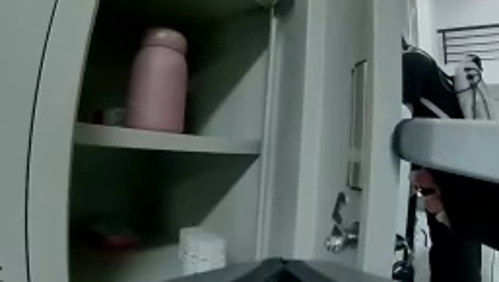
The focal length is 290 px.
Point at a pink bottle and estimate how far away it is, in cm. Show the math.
Position in the image: (158, 80)
Opposite edges: (131, 76), (187, 82)
Span in the image = sqrt((187 - 131)**2 + (82 - 76)**2) = 56 px
Physical span ~ 7.2 cm
Depth = focal length * physical span / span in the image = 290 * 7.2 / 56 = 37.3 cm
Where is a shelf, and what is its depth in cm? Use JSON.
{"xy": [158, 139], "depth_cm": 31.3}
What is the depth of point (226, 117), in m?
0.509
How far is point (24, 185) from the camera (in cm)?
16.3
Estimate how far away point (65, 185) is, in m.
0.188
